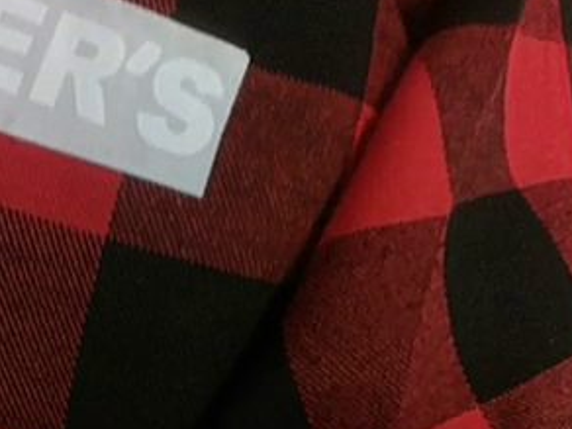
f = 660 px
The spot at <416, 132> lies at roughly 12.5 centimeters from the camera.
A string stretched from the spot at <302, 0> to the spot at <234, 294> would measure 5.5 centimeters.
The camera is separated from the spot at <302, 0> by 12.0 centimeters.
The actual distance between the spot at <428, 420> and the spot at <335, 238> is close to 4.0 centimeters.
